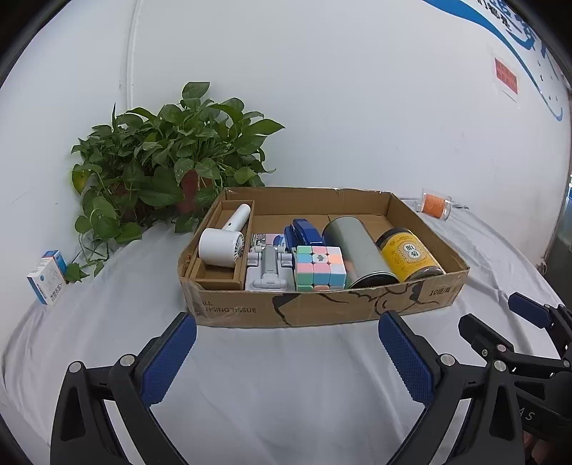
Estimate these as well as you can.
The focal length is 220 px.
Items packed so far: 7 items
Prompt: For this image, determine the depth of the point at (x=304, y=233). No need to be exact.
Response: 34 cm.

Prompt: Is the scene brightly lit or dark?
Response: Brightly lit

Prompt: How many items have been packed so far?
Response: So far, 7 items have been packed.

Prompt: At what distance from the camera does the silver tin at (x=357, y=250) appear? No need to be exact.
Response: 28 cm.

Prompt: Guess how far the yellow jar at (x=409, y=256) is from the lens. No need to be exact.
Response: 26 cm.

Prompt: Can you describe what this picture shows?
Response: A cardboard box holding assorted objects sits on a white-covered table near a leafy green plant, with black and blue robot grippers in the foreground.

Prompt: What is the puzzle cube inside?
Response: The cardboard box

